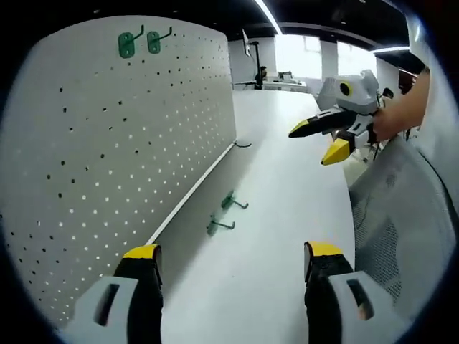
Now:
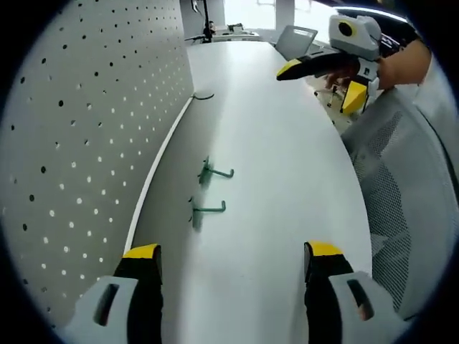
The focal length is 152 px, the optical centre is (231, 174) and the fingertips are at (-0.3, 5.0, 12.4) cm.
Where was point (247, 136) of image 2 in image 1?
[267, 181]
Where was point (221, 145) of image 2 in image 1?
[246, 184]
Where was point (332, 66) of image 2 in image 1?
[335, 125]
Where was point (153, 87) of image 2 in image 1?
[195, 126]
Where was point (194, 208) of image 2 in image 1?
[213, 221]
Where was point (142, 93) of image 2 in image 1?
[184, 129]
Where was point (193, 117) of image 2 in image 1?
[230, 161]
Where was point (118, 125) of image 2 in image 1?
[161, 148]
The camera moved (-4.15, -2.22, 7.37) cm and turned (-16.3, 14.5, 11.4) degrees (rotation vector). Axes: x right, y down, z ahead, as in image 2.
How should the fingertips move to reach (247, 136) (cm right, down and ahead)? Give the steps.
Same point in image 1: (267, 181)
Lens distortion: small
With the camera's turn undone = (267, 181) rotated by (16.3, -14.5, -11.4) degrees = (225, 134)
Disparity in x = 225 - 247 = -22 px
Pixels from centre = 225 - 231 = -6 px
Depth = (focal length * move right - pixels from centre * move ahead) / disparity = (152 * (-4.15) - (-6) * 7.37) / (-22) = (-630.8 - (-44.22)) / (-22) = -586.58 / (-22) = 26.7 cm
Right of the camera ~ 2.8 cm
Down from the camera ~ -6.9 cm
From the fingertips = (right, down, depth) - fingertips = (2.8, -6.9, 26.7) - (-0.3, 5.0, 12.4) = (3.1, -11.9, 14.3) cm
Between the fingers? no
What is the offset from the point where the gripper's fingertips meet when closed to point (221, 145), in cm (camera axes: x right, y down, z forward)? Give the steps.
Same point in image 1: (246, 184)
Lens distortion: small
With the camera's turn undone = (246, 184) rotated by (16.3, -14.5, -11.4) degrees = (204, 141)
Disparity in x = 204 - 221 = -17 px
Pixels from centre = 204 - 231 = -27 px
Depth = (focal length * move right - pixels from centre * move ahead) / disparity = (152 * (-4.15) - (-27) * 7.37) / (-17) = (-630.8 - (-198.99)) / (-17) = -431.81 / (-17) = 25.4 cm
Right of the camera = (x - centre x) * depth / focal length = (221 - 231) * 25.4 / 152 = -1.7 cm
Down from the camera = (y - centre y) * depth / focal length = (145 - 174) * 25.4 / 152 = -4.8 cm
From the fingertips = (right, down, depth) - fingertips = (-1.7, -4.8, 25.4) - (-0.3, 5.0, 12.4) = (-1.4, -9.8, 13.0) cm
Between the fingers? no
